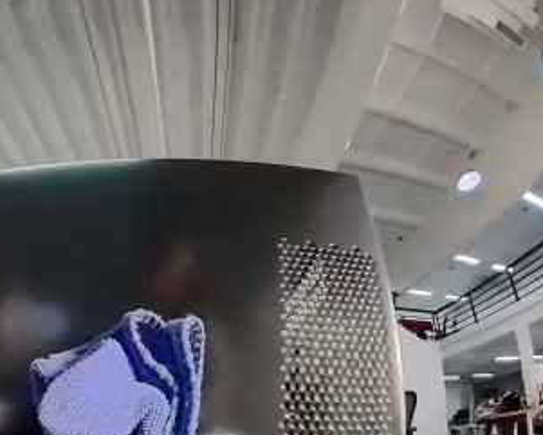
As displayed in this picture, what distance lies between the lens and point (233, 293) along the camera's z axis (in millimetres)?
132

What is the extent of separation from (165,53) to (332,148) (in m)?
1.217

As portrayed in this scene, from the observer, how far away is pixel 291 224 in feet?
0.570

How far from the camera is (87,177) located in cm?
16.5

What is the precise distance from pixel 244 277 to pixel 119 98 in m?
2.067

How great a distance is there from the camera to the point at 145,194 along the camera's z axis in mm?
164

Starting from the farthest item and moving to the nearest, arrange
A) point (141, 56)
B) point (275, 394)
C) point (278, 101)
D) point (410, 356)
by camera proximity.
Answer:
point (410, 356), point (278, 101), point (141, 56), point (275, 394)

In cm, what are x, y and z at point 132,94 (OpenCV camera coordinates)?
(-86.5, -89.8, 173.6)

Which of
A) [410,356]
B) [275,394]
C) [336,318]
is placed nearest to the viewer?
[275,394]

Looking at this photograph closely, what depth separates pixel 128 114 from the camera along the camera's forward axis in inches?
72.30

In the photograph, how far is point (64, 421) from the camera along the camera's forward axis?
0.051m

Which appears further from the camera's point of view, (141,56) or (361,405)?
(141,56)

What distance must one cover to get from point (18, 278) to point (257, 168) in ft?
0.560

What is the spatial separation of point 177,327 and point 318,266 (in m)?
0.091

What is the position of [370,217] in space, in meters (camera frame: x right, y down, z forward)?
(0.067, -0.002, 0.197)

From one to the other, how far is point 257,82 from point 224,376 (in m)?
2.009

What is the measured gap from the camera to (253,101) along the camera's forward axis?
6.463ft

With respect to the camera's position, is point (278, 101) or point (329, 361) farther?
point (278, 101)

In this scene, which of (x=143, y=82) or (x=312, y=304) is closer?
(x=312, y=304)

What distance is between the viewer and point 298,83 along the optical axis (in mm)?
1922

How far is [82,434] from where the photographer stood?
0.052 metres

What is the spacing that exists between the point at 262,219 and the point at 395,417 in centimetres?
12.8

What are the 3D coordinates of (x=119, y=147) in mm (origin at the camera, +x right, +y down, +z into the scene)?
(-1146, -631, 2015)
